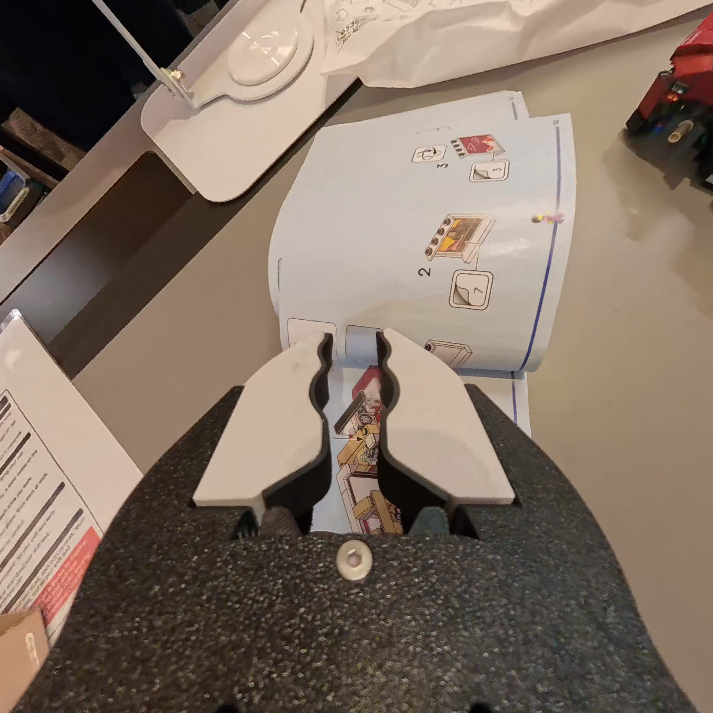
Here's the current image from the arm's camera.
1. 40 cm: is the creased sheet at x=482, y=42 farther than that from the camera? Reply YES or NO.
NO
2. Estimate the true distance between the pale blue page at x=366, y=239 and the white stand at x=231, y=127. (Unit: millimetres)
Around 195 mm.
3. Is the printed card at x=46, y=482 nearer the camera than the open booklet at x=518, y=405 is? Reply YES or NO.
NO
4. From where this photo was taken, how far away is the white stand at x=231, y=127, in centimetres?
Roughly 24.0 cm from the viewpoint.
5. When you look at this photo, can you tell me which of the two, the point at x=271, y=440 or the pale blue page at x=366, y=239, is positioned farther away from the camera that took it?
The pale blue page at x=366, y=239, it's more distant.
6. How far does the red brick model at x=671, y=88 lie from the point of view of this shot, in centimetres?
Roughly 13.7 cm from the viewpoint.
